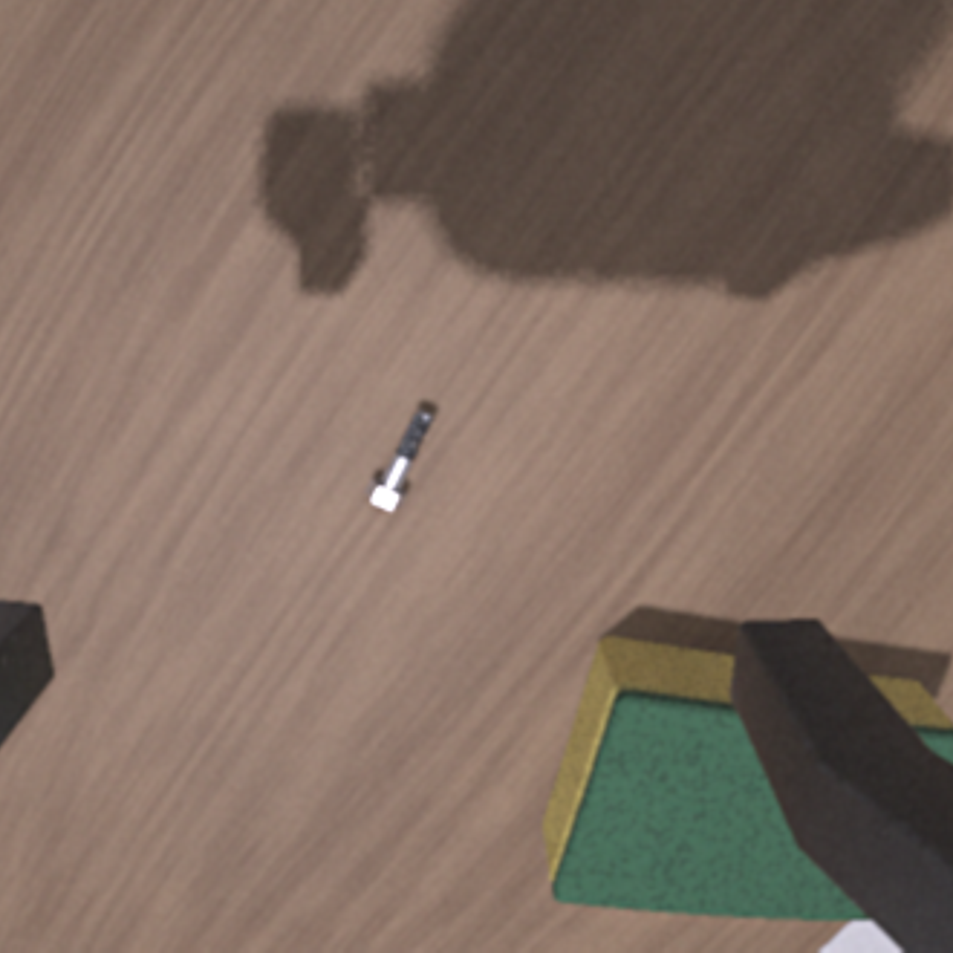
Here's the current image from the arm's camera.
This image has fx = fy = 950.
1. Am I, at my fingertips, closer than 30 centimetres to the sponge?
yes
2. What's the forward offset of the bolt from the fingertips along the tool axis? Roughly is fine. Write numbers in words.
eleven centimetres
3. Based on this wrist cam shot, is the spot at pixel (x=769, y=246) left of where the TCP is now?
no
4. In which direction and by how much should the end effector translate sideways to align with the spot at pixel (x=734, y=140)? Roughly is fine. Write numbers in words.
right by seven centimetres
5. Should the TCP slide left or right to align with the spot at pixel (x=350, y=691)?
left
